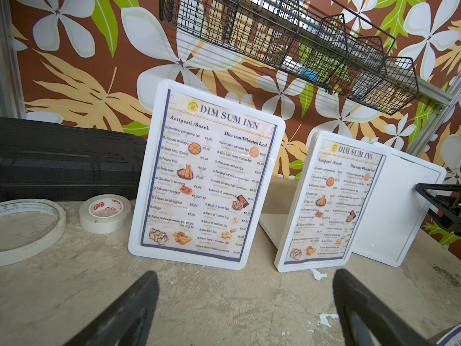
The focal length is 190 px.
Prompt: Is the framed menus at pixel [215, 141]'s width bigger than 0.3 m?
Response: no

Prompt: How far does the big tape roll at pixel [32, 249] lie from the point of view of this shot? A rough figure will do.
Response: about 0.22 m

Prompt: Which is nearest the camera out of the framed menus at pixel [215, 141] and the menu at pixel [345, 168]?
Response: the framed menus

